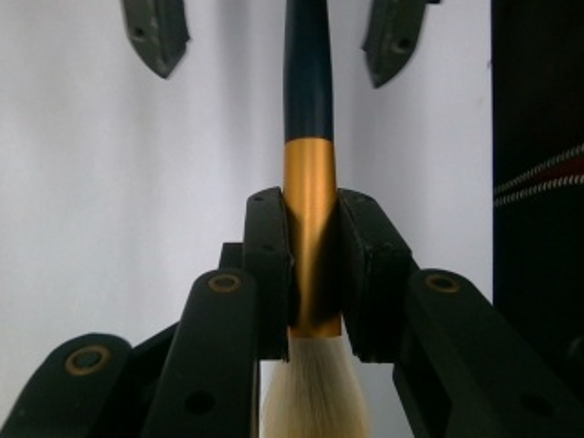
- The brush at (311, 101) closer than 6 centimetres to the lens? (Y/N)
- N.
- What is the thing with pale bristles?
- A makeup-style brush
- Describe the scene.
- A black gripper holds a brush by its gold ferrule, with the dark handle at the top and the pale bristles at the bottom. Behind it is a plain white surface. Along the right side is something black with what looks like a zipper and a bit of red.
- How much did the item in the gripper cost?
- The photo doesn't show its price, so I can't tell.
